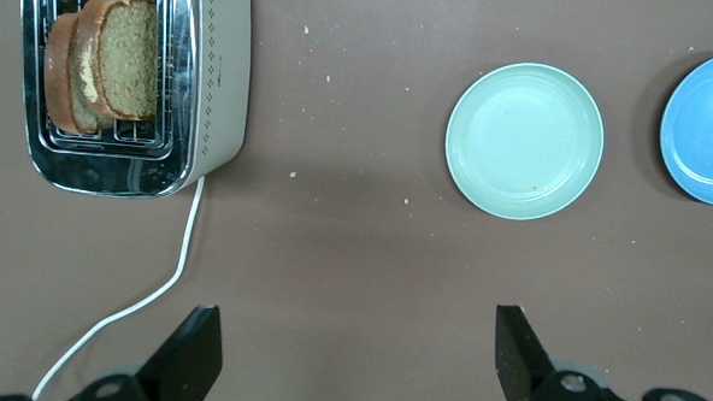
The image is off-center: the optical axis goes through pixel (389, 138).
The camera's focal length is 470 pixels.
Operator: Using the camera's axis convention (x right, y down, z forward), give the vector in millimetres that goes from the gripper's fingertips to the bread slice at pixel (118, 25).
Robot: (-213, -155, 218)
